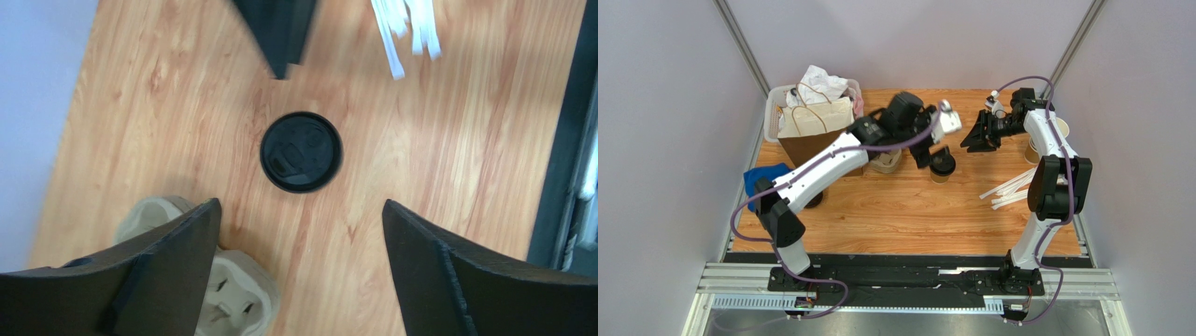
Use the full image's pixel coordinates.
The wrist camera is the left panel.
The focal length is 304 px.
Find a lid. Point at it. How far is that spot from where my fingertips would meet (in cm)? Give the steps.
Where the fingertips would meet: pixel (301, 209), depth ≈ 14.9 cm
Lid: pixel (301, 152), depth ≈ 31.1 cm
Ahead = object depth − fingertip depth = 31.1 − 14.9 = 16.2 cm
Right of the fingertips ≈ -0.1 cm
Down from the fingertips ≈ -3.7 cm
Distance = √(ahead² + right² + down²) = √(16.2² + (-0.1)² + (-3.7)²) = 16.6 cm
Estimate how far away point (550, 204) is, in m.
0.363
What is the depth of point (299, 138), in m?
0.313
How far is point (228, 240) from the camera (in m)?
0.427
